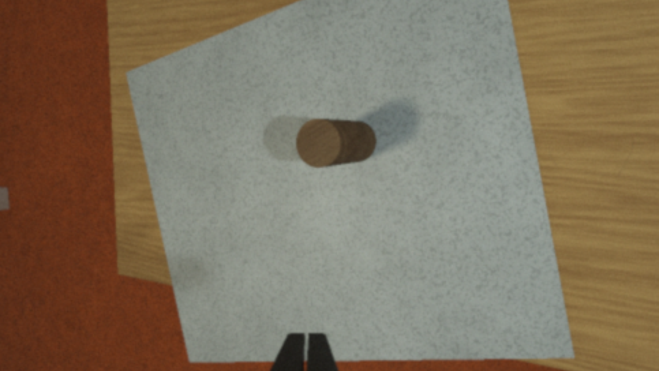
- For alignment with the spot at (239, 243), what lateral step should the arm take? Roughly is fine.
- 3 inches left
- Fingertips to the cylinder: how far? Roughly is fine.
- 9 inches
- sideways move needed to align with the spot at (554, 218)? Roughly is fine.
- 7 inches right
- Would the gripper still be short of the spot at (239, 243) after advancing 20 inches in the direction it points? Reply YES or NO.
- NO
